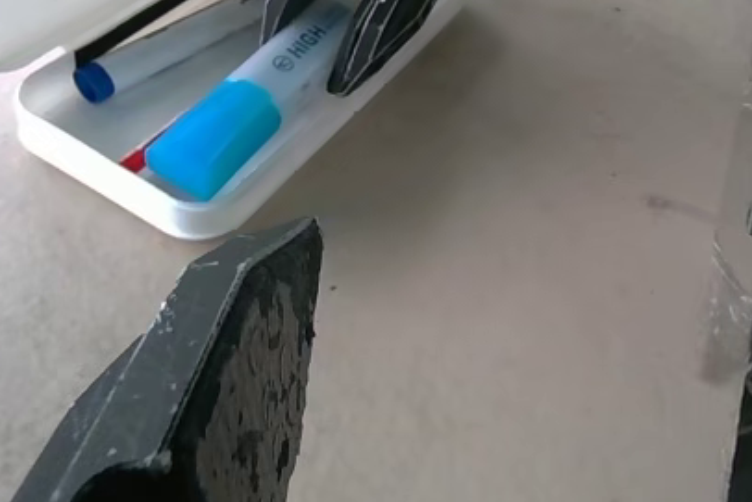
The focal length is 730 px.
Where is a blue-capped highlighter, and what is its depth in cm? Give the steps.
Location: (210, 143)
Opposite edges: (243, 63), (293, 116)
Apparent span = √((293 - 243)² + (116 - 63)²) = 73 px
True span ≈ 2.5 cm
Distance from the camera = focal length × true span / apparent span = 730 × 2.5 / 73 = 25.0 cm
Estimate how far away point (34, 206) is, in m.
0.21
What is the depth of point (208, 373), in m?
0.06
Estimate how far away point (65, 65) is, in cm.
24.2
